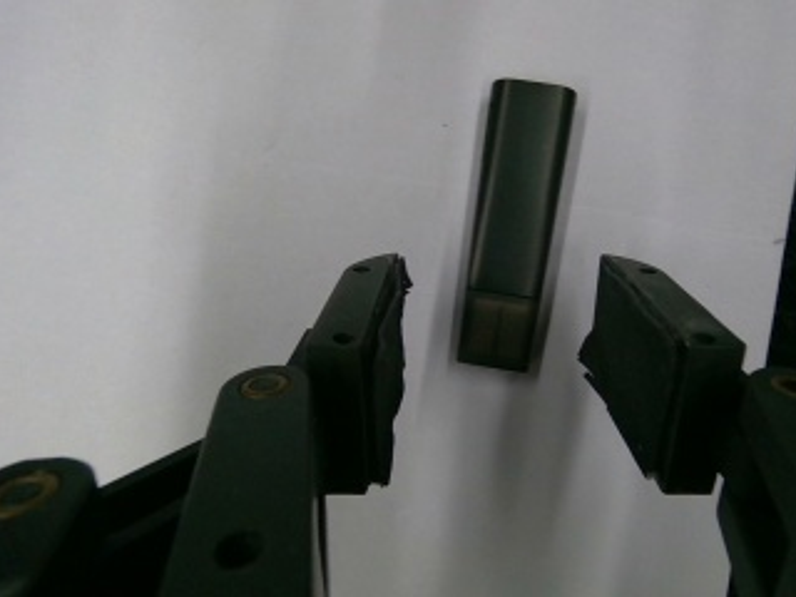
- Could you tell me the width of the small black bar at 513,225?
- 1.6 cm
- Length of the small black bar at 513,225 (longest side)?
- 6.1 cm
- From where this photo was taken, how far away is the small black bar at 513,225?
- 11.5 cm
